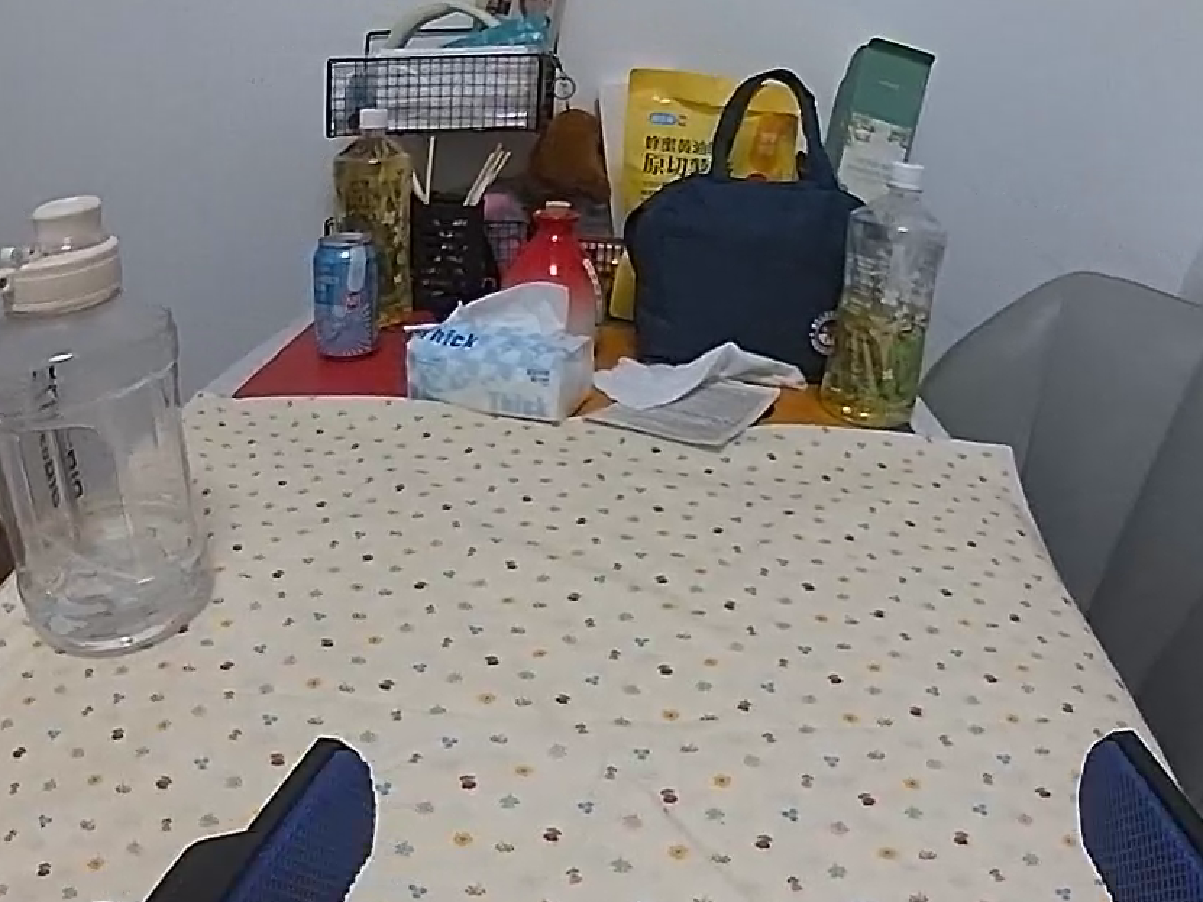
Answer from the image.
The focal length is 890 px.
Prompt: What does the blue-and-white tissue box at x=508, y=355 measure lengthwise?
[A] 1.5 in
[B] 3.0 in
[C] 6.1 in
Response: C

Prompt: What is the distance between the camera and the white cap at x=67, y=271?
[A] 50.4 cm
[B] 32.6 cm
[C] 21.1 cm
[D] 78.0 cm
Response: B

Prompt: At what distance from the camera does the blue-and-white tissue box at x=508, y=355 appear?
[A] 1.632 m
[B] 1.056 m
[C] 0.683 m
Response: C

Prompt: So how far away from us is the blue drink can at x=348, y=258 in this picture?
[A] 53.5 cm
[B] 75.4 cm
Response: B

